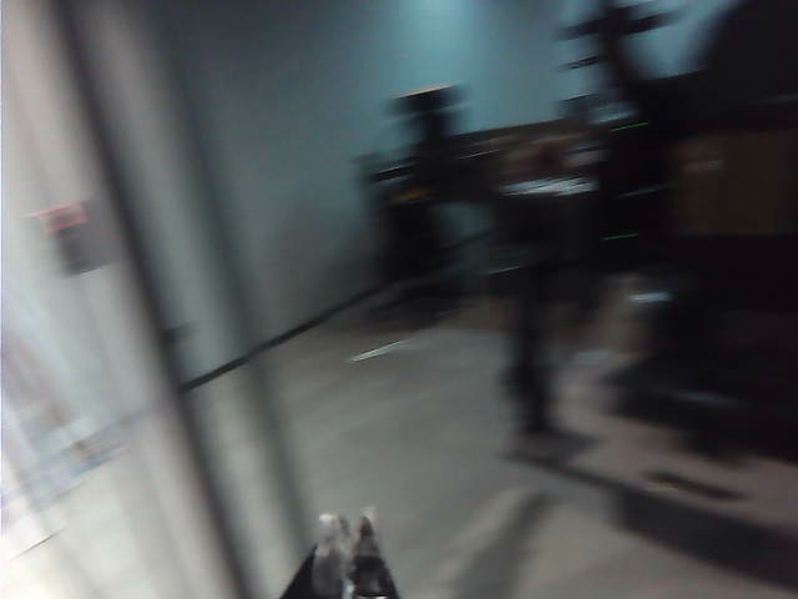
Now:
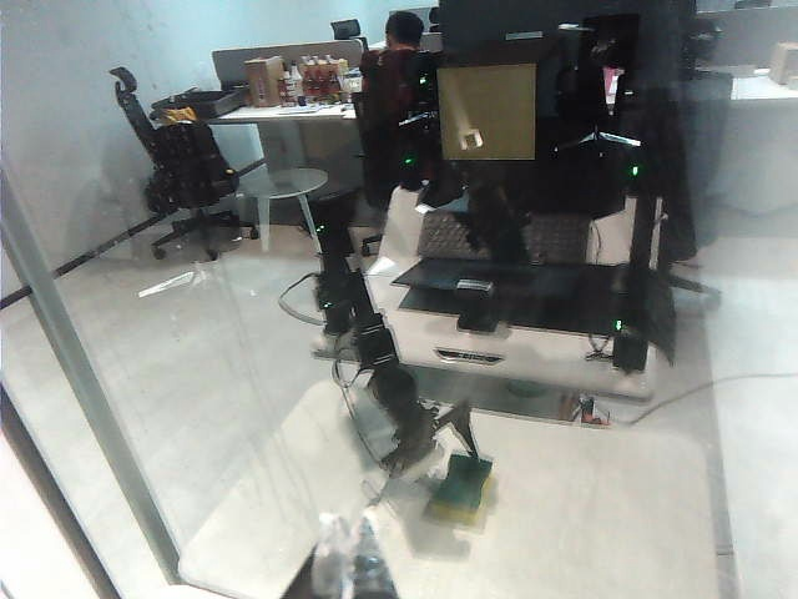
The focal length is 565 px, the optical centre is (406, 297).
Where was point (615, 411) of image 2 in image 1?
out of view
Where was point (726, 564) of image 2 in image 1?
out of view
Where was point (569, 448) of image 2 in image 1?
out of view
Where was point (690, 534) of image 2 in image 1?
out of view
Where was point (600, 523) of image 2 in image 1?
out of view
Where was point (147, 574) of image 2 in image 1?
out of view
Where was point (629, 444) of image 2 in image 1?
out of view
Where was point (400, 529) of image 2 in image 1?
out of view
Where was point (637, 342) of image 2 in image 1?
out of view
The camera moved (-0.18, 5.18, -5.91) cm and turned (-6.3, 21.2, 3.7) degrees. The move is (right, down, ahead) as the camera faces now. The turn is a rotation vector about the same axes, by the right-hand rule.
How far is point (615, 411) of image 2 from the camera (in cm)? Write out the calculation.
Same point in image 1: out of view, so can't triangulate
Depth: about 103.0 cm
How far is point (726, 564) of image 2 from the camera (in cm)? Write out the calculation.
Same point in image 1: out of view, so can't triangulate
Depth: about 75.3 cm
